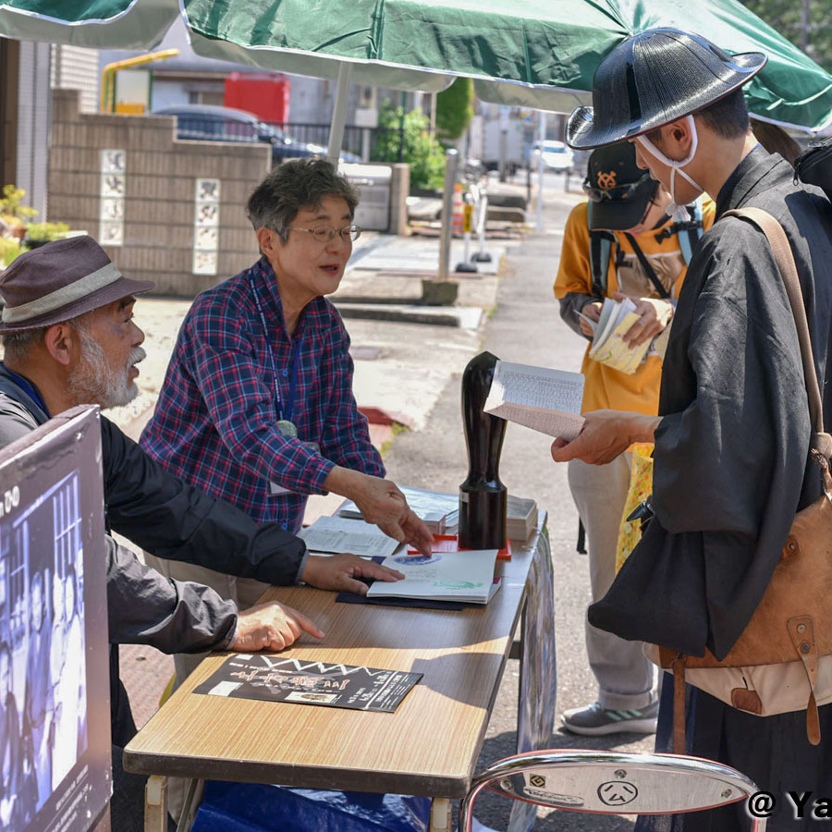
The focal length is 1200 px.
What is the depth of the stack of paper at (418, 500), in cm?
361.3
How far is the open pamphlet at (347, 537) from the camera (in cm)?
331.8
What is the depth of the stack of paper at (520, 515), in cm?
347.7
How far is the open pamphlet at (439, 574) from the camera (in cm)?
298.2
